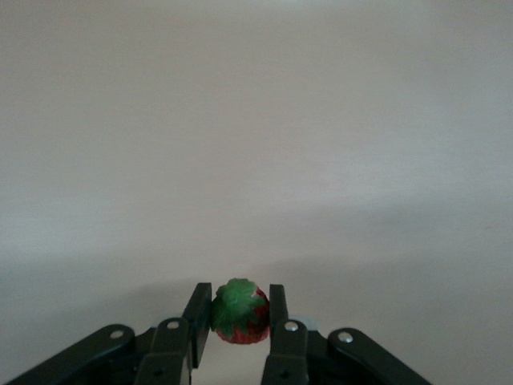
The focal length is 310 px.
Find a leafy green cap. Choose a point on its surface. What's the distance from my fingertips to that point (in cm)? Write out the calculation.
Where the fingertips would meet: pixel (239, 313), depth ≈ 16.4 cm
Leafy green cap: pixel (239, 310), depth ≈ 14.4 cm
Ahead = object depth − fingertip depth = 14.4 − 16.4 = -2.0 cm
Right of the fingertips ≈ 0.1 cm
Down from the fingertips ≈ -0.9 cm
Straight-line distance = √(ahead² + right² + down²) = √((-2.0)² + 0.1² + (-0.9)²) = 2.2 cm
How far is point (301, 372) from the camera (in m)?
0.086
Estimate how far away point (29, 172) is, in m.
0.230
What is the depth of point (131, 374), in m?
0.105
